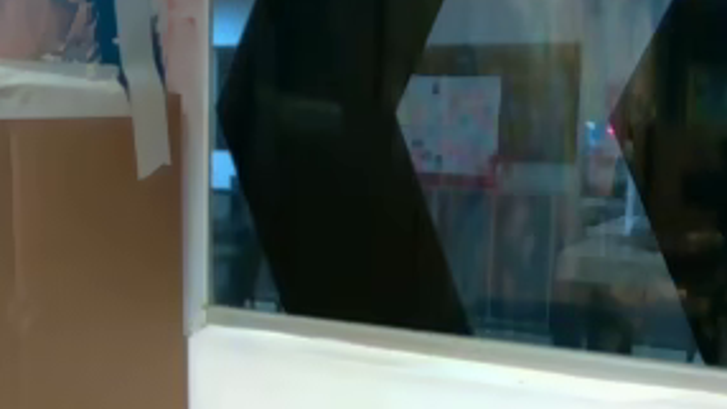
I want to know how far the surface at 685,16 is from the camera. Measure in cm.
71.0
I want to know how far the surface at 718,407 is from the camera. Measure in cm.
67.2
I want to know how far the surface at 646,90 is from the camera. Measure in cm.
72.6
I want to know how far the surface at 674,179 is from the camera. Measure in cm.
72.1
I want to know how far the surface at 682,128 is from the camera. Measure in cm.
71.7
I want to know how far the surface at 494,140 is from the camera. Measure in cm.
78.2
